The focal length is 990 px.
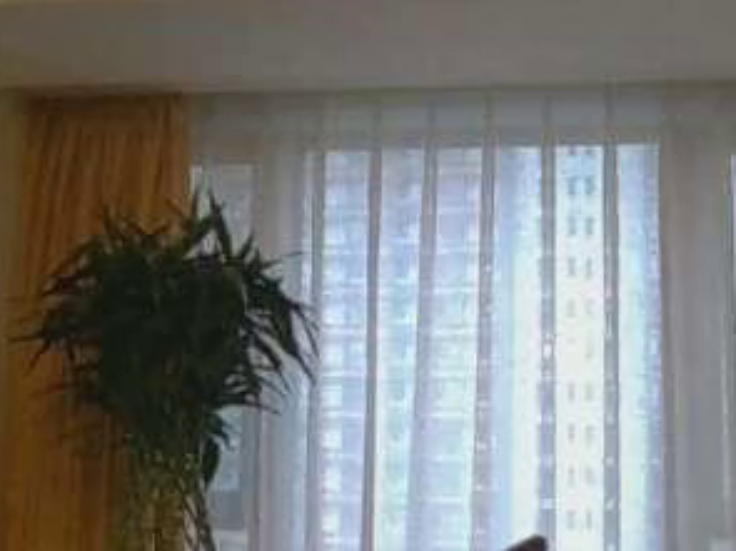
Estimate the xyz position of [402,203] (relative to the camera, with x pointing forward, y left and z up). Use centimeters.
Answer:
(329.5, -12.1, 23.2)

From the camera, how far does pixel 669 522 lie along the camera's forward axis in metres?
2.91

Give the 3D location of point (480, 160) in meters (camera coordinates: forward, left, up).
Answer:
(3.281, -0.373, 0.370)

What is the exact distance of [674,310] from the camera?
10.054ft

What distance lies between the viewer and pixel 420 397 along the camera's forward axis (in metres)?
3.13

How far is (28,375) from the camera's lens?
10.400 ft

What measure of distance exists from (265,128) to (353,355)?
2.751ft

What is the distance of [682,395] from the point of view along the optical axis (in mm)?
2997

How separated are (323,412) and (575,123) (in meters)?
1.25

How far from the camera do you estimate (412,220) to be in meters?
3.28

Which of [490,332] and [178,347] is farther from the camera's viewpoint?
[490,332]

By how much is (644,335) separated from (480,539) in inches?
32.59

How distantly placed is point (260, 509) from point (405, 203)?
111.1cm

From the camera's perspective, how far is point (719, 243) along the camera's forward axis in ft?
10.15

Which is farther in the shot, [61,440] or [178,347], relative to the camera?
[61,440]

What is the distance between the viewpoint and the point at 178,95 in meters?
3.36

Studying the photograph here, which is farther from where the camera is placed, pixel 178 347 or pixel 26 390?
pixel 26 390

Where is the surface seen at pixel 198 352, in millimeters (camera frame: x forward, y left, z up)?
(2447, 414, -194)

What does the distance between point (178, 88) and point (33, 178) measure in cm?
57.0

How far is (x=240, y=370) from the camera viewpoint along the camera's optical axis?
2.49 metres

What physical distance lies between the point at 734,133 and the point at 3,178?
2.32 metres
